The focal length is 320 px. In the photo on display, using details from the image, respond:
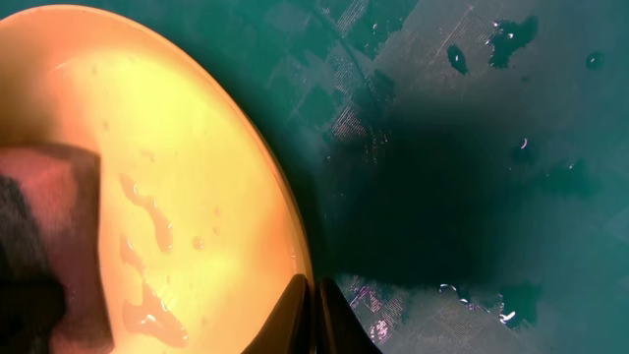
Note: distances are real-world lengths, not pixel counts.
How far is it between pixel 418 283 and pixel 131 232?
0.378ft

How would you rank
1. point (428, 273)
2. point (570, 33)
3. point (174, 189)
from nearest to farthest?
point (570, 33)
point (428, 273)
point (174, 189)

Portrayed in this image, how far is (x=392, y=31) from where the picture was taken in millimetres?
93

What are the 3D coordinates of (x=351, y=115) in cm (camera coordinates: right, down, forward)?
(1.2, -1.9, 10.0)

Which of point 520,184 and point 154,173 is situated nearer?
point 520,184

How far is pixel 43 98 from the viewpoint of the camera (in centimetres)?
13.8

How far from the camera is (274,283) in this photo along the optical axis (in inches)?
4.57

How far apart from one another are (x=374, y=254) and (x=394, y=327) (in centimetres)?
2.6

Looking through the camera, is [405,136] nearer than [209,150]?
Yes

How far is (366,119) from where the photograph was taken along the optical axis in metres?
0.099

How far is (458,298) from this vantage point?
98mm

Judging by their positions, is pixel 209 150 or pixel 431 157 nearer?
pixel 431 157

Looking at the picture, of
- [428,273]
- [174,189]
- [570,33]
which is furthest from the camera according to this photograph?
[174,189]

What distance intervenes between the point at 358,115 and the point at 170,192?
78 millimetres

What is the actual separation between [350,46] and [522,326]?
9.8 centimetres

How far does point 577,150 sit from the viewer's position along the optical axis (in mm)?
83

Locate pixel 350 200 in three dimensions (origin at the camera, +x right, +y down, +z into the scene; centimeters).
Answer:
(1.3, 0.8, 10.4)

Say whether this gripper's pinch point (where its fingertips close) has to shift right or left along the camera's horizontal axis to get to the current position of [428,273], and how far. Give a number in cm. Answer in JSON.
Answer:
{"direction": "right", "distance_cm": 3.7}

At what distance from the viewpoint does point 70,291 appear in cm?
14.2

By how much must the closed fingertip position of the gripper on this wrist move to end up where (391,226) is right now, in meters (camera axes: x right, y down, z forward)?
(0.026, -0.019, 0.006)

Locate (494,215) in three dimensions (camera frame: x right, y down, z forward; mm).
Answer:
(53, 12, 91)

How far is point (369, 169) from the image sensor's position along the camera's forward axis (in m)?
0.101

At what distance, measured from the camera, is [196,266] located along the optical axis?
0.415 feet

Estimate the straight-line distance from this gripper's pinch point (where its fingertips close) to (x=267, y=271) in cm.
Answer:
2.7

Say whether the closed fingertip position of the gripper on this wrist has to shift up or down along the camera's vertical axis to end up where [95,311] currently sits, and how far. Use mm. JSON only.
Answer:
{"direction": "down", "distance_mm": 27}

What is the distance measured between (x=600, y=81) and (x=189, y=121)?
4.85 inches
